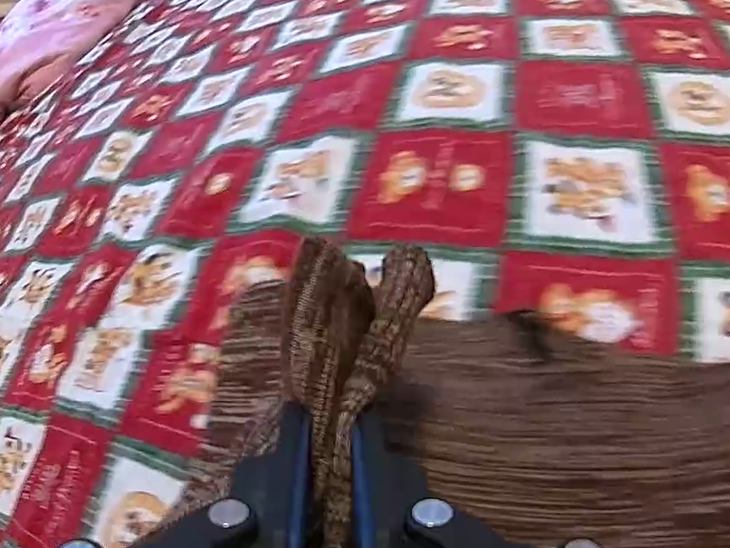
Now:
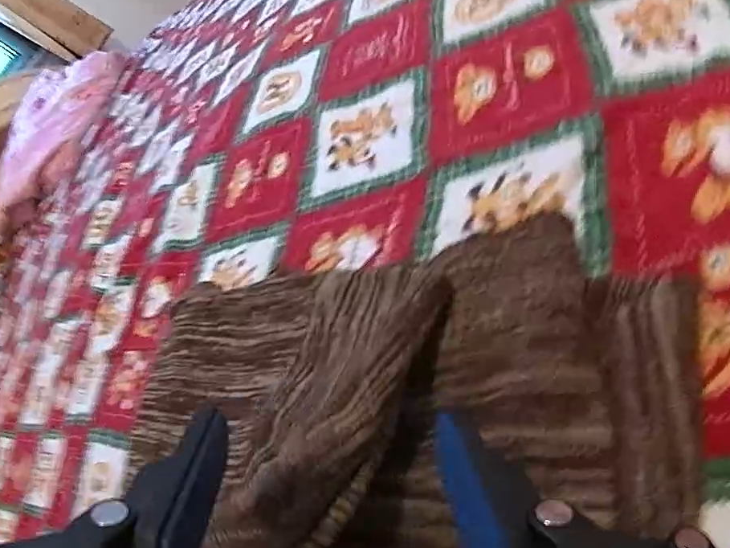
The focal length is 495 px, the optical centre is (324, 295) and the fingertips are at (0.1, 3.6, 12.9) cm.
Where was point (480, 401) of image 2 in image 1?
out of view
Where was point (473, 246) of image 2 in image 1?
out of view
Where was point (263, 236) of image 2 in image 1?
[455, 257]
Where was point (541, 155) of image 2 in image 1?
out of view
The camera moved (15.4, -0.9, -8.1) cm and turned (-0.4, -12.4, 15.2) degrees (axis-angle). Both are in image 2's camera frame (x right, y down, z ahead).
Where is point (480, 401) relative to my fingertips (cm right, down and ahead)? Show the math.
Match in image 1: out of view, so can't triangulate
Estimated depth: about 14.0 cm
Right of the camera: about 4.7 cm
Down from the camera: about 3.1 cm
Offset = (right, down, depth) - fingertips = (4.7, 3.1, 14.0) - (0.1, 3.6, 12.9) = (4.6, -0.5, 1.1) cm
Between the fingers? maybe
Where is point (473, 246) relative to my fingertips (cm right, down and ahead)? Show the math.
Match in image 1: out of view, so can't triangulate
Estimated depth: about 17.0 cm
Right of the camera: about 5.3 cm
Down from the camera: about -1.8 cm
Offset = (right, down, depth) - fingertips = (5.3, -1.8, 17.0) - (0.1, 3.6, 12.9) = (5.2, -5.4, 4.1) cm
Between the fingers? no
